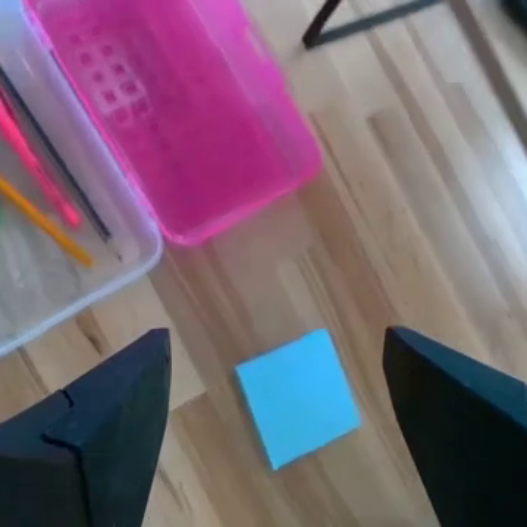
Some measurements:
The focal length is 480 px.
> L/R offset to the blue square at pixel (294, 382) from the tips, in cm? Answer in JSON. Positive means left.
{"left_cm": -3.2}
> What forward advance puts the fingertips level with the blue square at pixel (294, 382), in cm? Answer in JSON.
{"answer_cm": 20.3}
